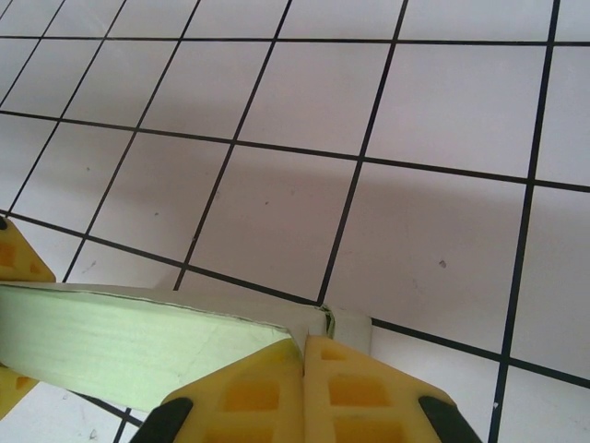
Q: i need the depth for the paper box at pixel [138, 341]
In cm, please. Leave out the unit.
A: 12.1
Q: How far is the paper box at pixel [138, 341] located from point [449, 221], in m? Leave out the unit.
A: 0.175
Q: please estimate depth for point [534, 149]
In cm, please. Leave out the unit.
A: 21.3
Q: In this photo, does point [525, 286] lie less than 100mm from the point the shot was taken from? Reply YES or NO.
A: NO
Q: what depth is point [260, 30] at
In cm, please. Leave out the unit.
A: 31.4
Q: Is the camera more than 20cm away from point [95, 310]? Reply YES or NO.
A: NO
